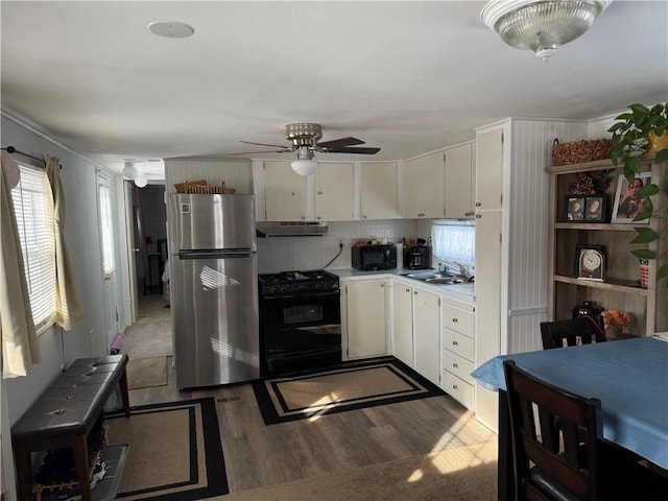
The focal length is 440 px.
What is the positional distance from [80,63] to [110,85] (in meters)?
0.29

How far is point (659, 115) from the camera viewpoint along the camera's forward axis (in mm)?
2195

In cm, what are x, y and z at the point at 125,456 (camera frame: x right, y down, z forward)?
(-141, 140, 298)

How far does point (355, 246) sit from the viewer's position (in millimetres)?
5113

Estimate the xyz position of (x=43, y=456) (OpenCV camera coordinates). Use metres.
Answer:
(-1.79, 1.27, 2.70)

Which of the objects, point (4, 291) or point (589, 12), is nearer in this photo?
point (589, 12)

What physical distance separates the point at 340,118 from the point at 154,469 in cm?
256

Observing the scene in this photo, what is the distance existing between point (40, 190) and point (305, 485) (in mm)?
2626

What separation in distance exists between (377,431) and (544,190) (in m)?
2.10

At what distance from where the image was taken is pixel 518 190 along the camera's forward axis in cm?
297

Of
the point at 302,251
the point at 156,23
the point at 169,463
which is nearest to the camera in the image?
the point at 156,23

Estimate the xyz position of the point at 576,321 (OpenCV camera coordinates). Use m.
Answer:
(1.28, 0.38, 2.32)

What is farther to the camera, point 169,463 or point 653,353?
point 169,463

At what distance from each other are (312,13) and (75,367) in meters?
3.05

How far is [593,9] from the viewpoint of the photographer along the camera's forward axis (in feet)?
3.87

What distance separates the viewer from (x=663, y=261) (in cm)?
236

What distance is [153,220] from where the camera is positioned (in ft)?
30.3

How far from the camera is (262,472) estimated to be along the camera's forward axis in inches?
110

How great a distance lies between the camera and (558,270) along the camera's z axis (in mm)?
3137

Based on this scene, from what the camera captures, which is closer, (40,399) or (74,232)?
(40,399)

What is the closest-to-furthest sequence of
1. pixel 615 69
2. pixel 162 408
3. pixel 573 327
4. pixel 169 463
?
pixel 615 69 → pixel 573 327 → pixel 169 463 → pixel 162 408

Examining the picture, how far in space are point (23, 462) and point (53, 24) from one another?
2.15 metres

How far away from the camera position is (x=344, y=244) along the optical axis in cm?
525
